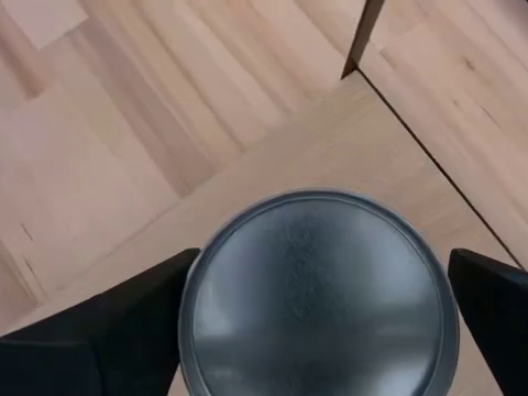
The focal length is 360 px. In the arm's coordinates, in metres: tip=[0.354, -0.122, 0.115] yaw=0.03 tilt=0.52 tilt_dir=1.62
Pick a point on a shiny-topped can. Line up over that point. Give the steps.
Shiny-topped can: at (318, 307)
Where the gripper would land: (332, 260)
Error right in the image ~ -0.005 m
Error up in the image ~ -0.012 m
Image right, in the arm's axes = (cos(yaw), sin(yaw)) = (cos(0.03), sin(0.03)) = (1.000, 0.030)
Image up, in the arm's axes = (-sin(yaw), cos(yaw)) = (-0.030, 1.000)
Move = error right * image right + error up * image up = -0.005 * (1.000, 0.030) + (-0.012) * (-0.030, 1.000) = (-0.005, -0.012) m
Goal = tip + move = (0.354, -0.122) + (-0.005, -0.012) = (0.349, -0.134) m
Distance to move = sqrt((-0.005)**2 + (-0.012)**2) = 0.013 m
Lined up before the move (within 0.02 m)? 0.013 < 0.02, so yes
